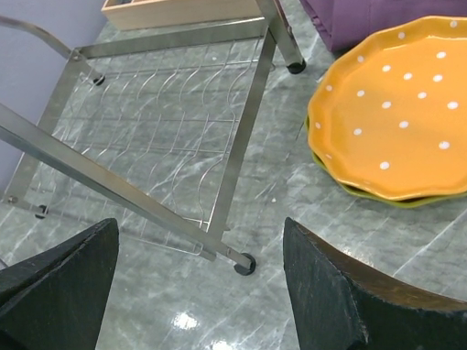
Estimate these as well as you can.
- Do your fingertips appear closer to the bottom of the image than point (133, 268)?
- no
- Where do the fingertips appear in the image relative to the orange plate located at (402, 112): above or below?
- below
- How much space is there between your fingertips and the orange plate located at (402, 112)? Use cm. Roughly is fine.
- approximately 29 cm
